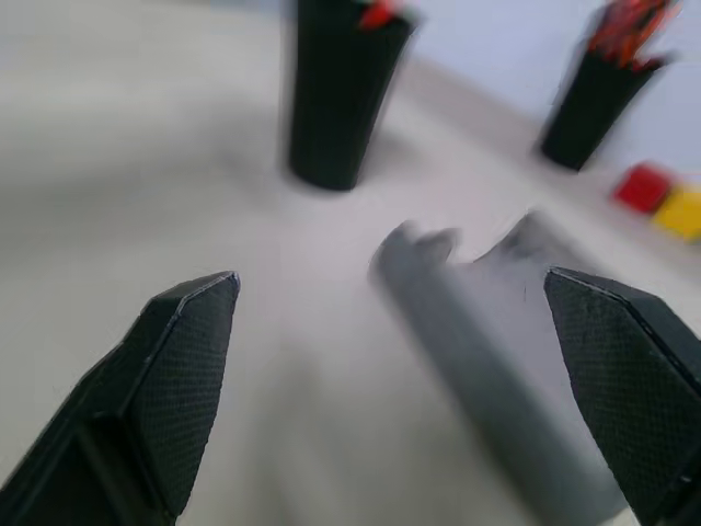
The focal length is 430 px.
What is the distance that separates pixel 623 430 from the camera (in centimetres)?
7.2

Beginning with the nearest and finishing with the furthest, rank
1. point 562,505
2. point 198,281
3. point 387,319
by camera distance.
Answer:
1. point 198,281
2. point 562,505
3. point 387,319

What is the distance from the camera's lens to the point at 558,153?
0.475m

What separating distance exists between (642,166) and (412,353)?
0.376 metres

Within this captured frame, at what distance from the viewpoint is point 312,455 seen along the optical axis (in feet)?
0.508

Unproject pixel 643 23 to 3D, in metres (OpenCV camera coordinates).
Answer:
(0.277, -0.223, 0.401)

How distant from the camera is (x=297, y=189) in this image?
30.8 cm

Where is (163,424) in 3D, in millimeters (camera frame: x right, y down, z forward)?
(-27, 24, 64)

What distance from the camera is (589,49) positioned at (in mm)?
415

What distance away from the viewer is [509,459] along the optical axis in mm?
172

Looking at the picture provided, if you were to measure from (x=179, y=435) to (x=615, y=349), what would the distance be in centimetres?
7.5

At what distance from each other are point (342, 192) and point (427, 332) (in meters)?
0.140

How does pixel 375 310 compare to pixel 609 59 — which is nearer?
pixel 375 310

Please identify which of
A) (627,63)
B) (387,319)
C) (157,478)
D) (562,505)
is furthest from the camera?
(627,63)

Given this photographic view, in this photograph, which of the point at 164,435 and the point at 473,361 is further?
the point at 473,361

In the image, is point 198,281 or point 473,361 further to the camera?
point 473,361

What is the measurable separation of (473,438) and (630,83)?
1.327 ft

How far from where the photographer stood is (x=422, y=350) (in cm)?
21.7

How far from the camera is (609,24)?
403mm

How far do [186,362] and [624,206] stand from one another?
0.492 metres

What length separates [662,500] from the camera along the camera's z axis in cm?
6.3

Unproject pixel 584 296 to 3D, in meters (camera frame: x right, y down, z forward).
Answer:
(0.047, 0.007, 0.085)

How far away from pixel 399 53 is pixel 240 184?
0.131 metres
